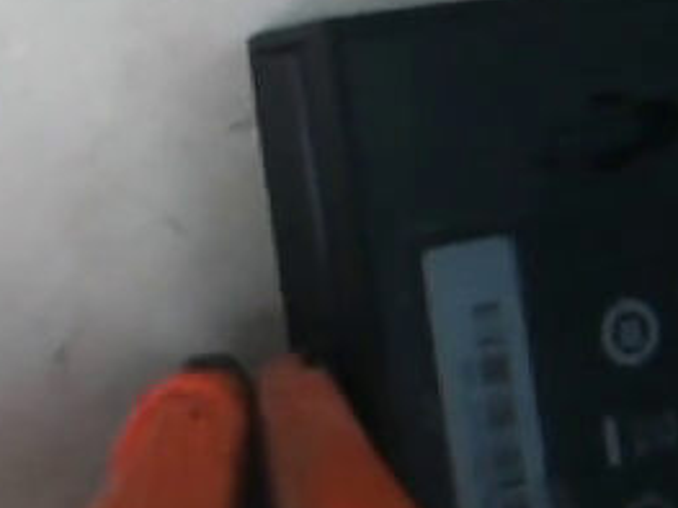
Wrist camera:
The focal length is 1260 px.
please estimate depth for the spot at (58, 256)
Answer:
Its depth is about 0.124 m.
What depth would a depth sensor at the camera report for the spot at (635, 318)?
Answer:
The camera is 0.114 m from the spot at (635, 318).
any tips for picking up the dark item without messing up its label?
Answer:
Grip it by the edges, off the sticker.
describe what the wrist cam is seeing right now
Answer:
A dark, boxy object with a pale sticker and some light printed markings fills the right side of the view. Two orange gripper fingertips come in from the bottom, close to its left edge. The rest is a pale, slightly marked surface, and the image is blurry.
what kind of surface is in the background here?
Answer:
A plain, whitish surface with a few small marks.
